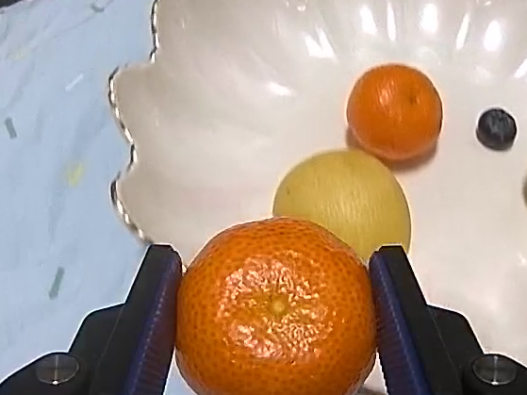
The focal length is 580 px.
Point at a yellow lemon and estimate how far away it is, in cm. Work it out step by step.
Position in the image: (357, 200)
Endpoints: (290, 169), (411, 232)
Apparent span = sqrt((411 - 290)^2 + (232 - 169)^2) = 136 px
Real span: about 5.3 cm
Distance = focal length * real span / apparent span = 580 * 5.3 / 136 = 22.6 cm
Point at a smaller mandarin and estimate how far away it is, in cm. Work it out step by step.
Position in the image: (395, 112)
Endpoints: (346, 114), (442, 114)
Apparent span = 442 - 346 = 96 px
Real span: about 4.6 cm
Distance = focal length * real span / apparent span = 580 * 4.6 / 96 = 27.8 cm
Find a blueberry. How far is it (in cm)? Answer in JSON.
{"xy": [496, 126], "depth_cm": 28.0}
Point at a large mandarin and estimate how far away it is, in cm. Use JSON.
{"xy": [277, 322], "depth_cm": 9.7}
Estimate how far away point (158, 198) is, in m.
0.23
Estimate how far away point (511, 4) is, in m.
0.32
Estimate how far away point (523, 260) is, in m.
0.24
